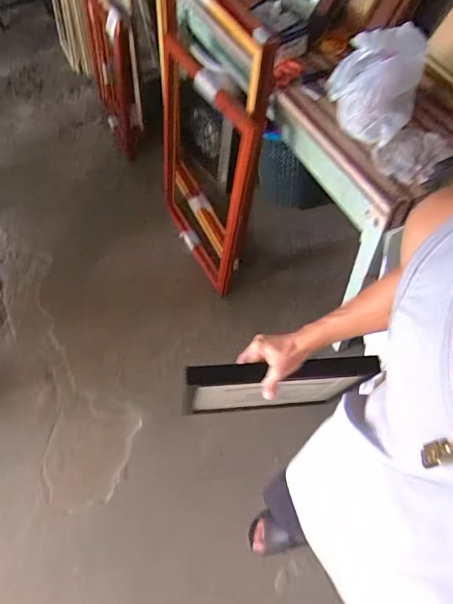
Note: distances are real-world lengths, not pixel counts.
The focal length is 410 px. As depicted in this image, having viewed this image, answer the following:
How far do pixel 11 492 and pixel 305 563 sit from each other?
3.352 feet

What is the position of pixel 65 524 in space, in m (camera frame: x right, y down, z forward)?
(-0.524, 0.724, 1.327)

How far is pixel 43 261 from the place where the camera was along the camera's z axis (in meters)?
2.08

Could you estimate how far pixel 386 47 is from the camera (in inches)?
32.93

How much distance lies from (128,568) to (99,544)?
0.391 feet

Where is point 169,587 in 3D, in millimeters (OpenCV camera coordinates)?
(-175, 875, 1250)

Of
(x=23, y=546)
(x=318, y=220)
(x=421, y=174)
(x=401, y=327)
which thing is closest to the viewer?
(x=401, y=327)

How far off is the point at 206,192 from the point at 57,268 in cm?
89.1

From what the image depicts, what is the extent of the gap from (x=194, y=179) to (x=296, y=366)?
1678mm

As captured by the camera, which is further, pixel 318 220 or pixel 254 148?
pixel 318 220

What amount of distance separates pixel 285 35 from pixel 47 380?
1.44m

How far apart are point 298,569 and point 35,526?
0.85 metres

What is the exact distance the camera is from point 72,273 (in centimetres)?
227.7

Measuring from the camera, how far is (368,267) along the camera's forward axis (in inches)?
41.18

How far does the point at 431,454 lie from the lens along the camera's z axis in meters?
0.25

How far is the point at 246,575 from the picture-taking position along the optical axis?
4.131 feet

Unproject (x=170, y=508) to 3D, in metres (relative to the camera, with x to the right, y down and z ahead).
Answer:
(-0.186, 0.690, 1.361)

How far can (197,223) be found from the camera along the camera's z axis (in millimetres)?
1747

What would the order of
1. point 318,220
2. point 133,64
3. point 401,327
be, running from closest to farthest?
point 401,327
point 318,220
point 133,64

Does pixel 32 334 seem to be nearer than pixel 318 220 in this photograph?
Yes

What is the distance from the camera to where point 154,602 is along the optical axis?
48.33 inches

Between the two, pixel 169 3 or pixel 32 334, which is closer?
pixel 169 3

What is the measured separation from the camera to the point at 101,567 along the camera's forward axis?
4.181 ft
